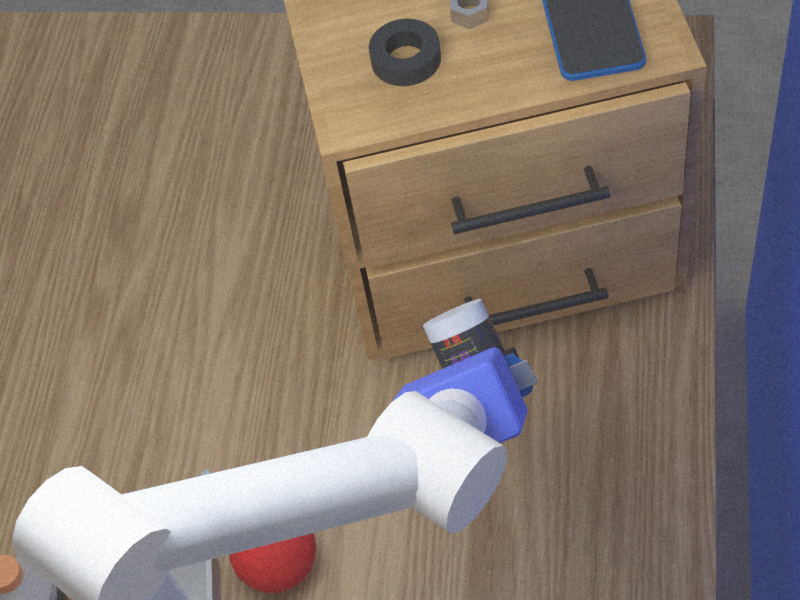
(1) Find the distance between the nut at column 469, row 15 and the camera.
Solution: 4.3 ft or so.
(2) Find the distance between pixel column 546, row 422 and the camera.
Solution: 4.8 ft or so.
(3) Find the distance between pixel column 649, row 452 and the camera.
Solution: 4.7 ft or so.
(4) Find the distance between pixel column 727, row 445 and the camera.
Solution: 7.0 ft or so.
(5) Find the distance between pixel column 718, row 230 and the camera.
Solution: 7.7 ft or so.
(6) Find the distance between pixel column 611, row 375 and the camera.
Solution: 4.9 ft or so.
